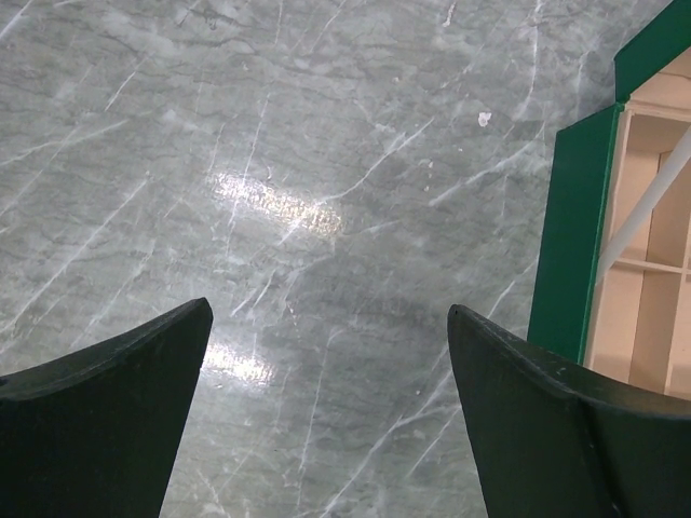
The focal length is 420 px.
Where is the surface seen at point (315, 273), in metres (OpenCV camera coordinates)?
(-0.019, 0.008, 0.279)

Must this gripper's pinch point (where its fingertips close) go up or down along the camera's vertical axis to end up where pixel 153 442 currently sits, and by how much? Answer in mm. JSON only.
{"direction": "down", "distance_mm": 29}

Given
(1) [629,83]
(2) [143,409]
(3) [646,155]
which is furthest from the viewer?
(3) [646,155]

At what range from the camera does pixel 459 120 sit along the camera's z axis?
0.28 m

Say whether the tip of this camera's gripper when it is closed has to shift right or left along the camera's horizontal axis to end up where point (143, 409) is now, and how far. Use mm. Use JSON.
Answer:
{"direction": "left", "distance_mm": 43}

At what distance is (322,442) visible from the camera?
28.2 cm

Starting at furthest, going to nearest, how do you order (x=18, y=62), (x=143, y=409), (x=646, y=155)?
(x=646, y=155), (x=18, y=62), (x=143, y=409)

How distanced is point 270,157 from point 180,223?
0.07m

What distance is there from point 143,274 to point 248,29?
6.80 inches

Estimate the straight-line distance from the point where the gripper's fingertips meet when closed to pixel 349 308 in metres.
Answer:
0.13

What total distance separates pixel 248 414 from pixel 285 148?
6.97 inches

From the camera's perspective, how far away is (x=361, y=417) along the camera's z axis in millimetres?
283

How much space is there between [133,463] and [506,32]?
316 millimetres

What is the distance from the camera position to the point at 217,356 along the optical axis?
10.88 inches

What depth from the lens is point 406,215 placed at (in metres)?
0.28

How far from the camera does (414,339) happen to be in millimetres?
284

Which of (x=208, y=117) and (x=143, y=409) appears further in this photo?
(x=208, y=117)

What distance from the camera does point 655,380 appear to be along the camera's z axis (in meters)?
0.27

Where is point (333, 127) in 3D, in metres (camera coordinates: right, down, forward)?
(-0.007, -0.088, 0.277)

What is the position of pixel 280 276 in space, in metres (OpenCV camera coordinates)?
(-0.042, 0.010, 0.277)

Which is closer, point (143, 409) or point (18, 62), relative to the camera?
point (143, 409)

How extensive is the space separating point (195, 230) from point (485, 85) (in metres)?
0.21

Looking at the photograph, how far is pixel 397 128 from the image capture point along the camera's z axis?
11.00 inches

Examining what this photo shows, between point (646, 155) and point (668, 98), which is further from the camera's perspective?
point (646, 155)

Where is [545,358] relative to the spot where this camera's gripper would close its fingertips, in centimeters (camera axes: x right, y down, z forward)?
(5.1, 0.4, -5.5)

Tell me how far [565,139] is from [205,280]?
252 mm

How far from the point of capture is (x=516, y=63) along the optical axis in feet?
0.93
